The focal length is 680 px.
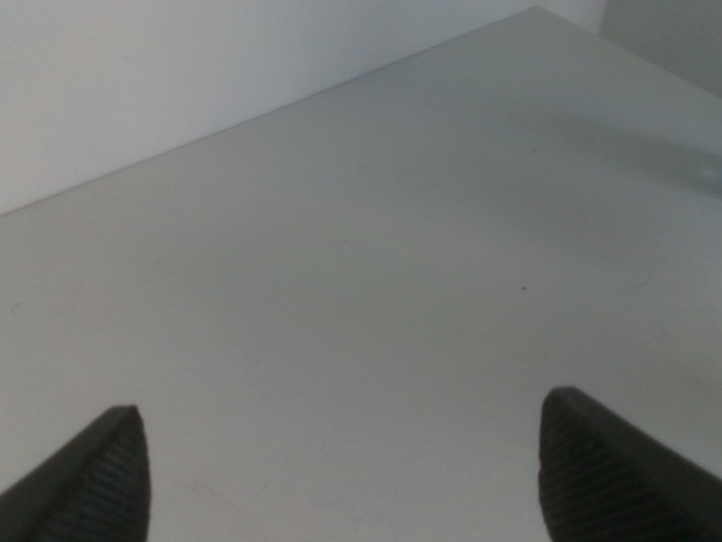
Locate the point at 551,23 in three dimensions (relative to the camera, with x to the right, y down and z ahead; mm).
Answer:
(253, -331, 927)

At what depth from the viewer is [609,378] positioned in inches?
20.31

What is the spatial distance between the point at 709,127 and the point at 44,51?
66.0cm

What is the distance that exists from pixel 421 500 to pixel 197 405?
6.80 inches

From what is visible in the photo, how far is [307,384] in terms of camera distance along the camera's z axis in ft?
1.66

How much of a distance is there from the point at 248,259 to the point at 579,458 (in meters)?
0.52

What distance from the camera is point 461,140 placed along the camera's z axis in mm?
738

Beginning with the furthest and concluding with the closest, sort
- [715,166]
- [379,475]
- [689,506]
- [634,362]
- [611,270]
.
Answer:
[715,166]
[611,270]
[634,362]
[379,475]
[689,506]

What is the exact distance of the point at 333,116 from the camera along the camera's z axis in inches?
30.23

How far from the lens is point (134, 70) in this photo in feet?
2.01

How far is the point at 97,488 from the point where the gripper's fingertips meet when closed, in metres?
0.04

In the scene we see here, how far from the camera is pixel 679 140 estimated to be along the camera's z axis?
0.73 meters

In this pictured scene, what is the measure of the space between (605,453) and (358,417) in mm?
400

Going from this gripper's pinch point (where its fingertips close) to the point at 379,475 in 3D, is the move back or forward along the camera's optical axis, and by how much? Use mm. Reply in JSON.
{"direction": "forward", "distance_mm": 336}

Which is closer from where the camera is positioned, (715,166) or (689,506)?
(689,506)

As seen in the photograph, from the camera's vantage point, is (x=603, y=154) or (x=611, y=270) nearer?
(x=611, y=270)

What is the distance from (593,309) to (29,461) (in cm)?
44.0

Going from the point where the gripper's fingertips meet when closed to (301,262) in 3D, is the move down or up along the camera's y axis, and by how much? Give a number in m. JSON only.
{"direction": "up", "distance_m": 0.039}

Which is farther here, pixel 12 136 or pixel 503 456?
pixel 12 136

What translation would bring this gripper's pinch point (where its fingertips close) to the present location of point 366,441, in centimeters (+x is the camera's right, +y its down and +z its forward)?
(0.5, 8.7, 35.4)

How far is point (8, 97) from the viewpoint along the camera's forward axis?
0.56 m

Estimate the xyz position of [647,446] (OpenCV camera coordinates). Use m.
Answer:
(0.039, 0.024, 0.096)

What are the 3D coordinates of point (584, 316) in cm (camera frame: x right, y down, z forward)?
(18.0, 3.7, 56.0)

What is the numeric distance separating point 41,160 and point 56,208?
5.4 cm

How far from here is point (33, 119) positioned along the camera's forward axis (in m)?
0.58

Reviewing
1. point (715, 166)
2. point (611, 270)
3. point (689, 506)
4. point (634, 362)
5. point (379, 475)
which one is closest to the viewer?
point (689, 506)

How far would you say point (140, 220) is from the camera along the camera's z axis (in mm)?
638
